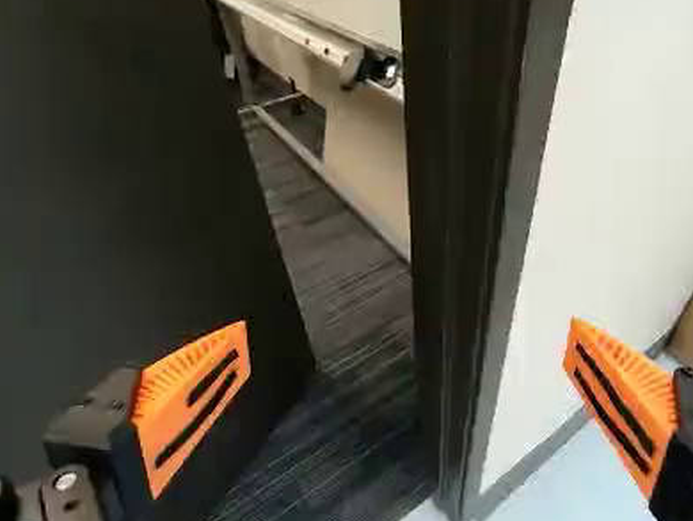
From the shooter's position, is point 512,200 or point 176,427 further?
point 512,200

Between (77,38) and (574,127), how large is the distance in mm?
526

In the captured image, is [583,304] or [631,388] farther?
[583,304]

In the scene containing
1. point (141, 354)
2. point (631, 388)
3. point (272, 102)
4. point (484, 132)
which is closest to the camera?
point (631, 388)

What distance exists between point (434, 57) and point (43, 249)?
495 millimetres

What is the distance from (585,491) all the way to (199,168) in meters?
0.995

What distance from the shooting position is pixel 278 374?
3.493 ft

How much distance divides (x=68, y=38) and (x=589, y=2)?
0.515 m

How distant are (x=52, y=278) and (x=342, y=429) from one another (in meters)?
0.763

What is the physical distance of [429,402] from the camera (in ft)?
2.188

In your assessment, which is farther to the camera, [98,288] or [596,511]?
[596,511]

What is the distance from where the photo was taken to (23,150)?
48.4 centimetres

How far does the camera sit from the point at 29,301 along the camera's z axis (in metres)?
0.545

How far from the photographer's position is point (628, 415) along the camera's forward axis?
0.128 metres

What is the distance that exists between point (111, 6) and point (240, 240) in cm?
40.1

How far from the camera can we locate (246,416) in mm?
1006

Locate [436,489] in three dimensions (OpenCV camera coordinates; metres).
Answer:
(0.185, 0.468, 0.878)

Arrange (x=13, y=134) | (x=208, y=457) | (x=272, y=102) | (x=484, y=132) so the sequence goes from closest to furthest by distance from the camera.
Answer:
1. (x=484, y=132)
2. (x=13, y=134)
3. (x=208, y=457)
4. (x=272, y=102)

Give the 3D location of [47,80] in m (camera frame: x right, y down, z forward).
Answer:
(-0.317, -0.193, 0.476)

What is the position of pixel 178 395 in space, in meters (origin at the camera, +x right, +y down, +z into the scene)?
(-0.053, 0.043, 0.145)

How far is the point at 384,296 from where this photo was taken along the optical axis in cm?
138.4

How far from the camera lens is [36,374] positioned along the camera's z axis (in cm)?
58.3

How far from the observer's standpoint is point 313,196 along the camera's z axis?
1.791m
